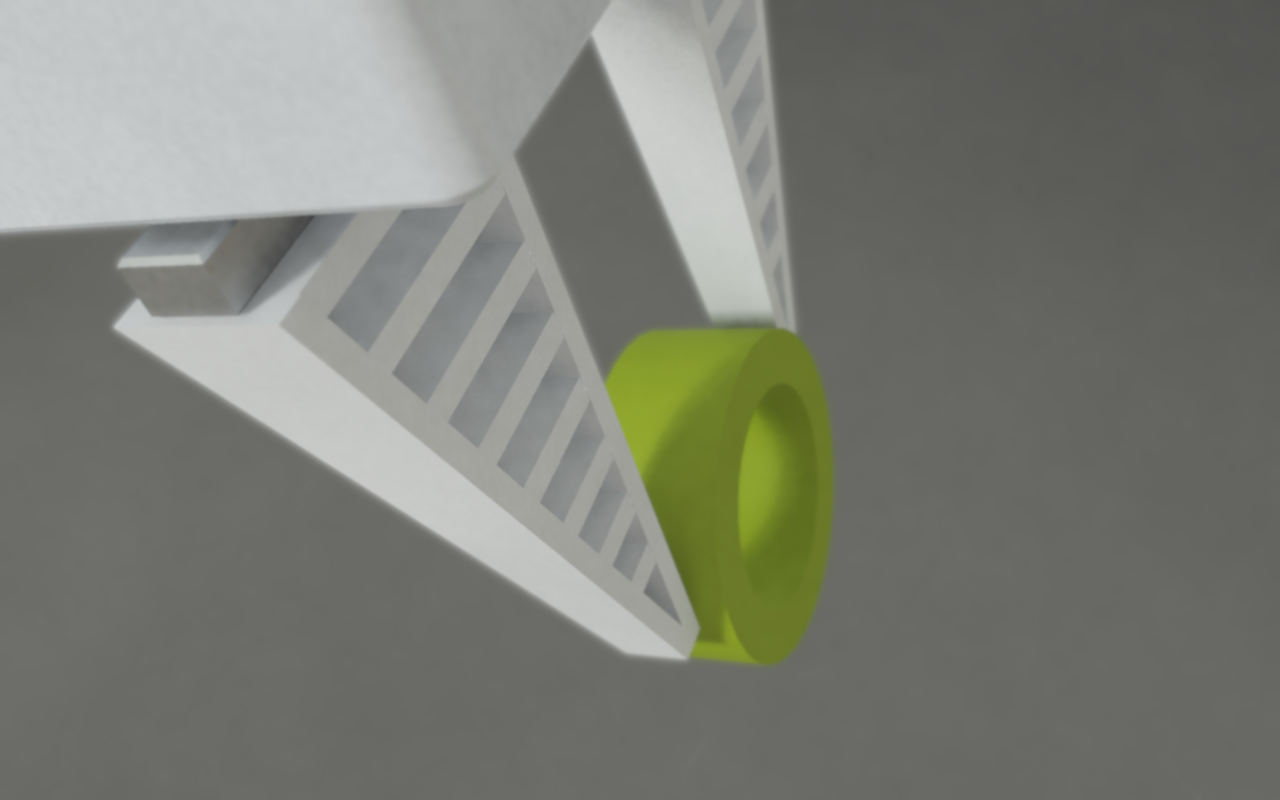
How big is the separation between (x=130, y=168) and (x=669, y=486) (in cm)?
9.1

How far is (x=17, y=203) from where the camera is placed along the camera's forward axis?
10.7 centimetres

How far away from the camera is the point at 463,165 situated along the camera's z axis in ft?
0.295

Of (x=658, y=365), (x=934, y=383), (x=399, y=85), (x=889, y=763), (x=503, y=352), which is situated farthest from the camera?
(x=934, y=383)

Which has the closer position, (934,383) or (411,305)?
(411,305)

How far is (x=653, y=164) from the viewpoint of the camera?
18.9 cm

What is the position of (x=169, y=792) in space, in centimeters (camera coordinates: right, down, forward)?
(-13.3, 11.1, 38.4)

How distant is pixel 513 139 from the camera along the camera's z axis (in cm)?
9.3

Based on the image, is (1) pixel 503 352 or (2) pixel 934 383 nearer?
(1) pixel 503 352

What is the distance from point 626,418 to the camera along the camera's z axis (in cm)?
18.1

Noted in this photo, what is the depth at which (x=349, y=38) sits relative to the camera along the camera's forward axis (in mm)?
84

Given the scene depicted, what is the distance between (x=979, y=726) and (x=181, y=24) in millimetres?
359

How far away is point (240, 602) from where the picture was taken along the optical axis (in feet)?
1.378

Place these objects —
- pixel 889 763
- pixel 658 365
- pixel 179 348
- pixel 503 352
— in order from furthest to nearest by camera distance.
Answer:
1. pixel 889 763
2. pixel 658 365
3. pixel 503 352
4. pixel 179 348

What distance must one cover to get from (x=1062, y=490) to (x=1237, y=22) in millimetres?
274

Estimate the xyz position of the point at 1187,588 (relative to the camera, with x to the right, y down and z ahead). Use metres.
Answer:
(0.172, 0.059, 0.428)

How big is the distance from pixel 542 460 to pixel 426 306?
2.7 centimetres

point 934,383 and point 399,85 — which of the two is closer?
point 399,85

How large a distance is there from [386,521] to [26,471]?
12.1 cm

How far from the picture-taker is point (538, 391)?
0.481 feet

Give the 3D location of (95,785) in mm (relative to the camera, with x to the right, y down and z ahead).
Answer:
(-154, 109, 385)

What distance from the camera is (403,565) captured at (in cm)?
42.9

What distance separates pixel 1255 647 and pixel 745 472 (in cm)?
27.4
